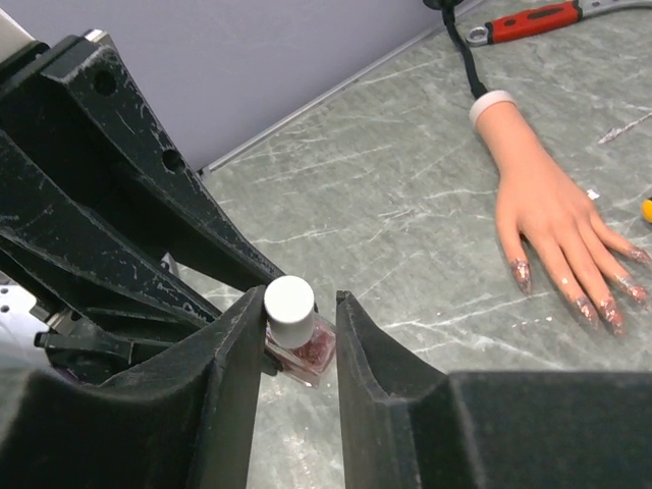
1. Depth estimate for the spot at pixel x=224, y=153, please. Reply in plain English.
It's roughly 27.1 inches from the lens.
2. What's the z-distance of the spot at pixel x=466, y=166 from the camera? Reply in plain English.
It's 19.6 inches away.
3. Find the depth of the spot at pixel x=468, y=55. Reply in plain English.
21.5 inches or so.
